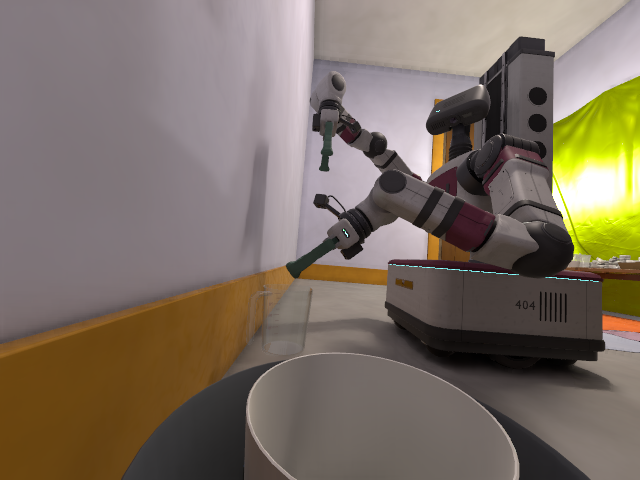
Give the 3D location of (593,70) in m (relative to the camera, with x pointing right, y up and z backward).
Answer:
(2.408, 1.493, -2.155)

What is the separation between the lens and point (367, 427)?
216 mm

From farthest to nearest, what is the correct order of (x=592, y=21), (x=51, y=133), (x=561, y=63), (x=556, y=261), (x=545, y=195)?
(x=561, y=63) → (x=592, y=21) → (x=545, y=195) → (x=556, y=261) → (x=51, y=133)

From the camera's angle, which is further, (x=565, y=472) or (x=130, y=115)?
(x=130, y=115)

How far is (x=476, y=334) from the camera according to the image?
0.549 metres

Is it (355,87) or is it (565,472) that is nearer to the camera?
(565,472)

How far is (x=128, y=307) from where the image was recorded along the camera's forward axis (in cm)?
20.5

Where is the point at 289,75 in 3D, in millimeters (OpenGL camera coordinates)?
(-126, 679, -1010)

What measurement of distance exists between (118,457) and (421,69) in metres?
3.577

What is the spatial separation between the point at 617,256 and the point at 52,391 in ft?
9.751

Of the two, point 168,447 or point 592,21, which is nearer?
point 168,447

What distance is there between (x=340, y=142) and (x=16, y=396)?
9.315 feet

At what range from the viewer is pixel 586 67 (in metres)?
2.215

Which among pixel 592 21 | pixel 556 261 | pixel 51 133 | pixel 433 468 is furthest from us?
pixel 592 21

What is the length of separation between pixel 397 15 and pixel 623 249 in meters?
2.642

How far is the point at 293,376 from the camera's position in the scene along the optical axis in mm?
203

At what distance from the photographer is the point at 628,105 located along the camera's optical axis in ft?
6.096

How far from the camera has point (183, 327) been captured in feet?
0.890

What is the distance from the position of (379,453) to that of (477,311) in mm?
465

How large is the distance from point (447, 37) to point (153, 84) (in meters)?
3.140

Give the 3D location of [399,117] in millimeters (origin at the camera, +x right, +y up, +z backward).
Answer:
(889, 1370, -2738)

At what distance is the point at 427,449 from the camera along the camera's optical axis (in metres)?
0.188

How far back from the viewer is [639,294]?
1.725 metres
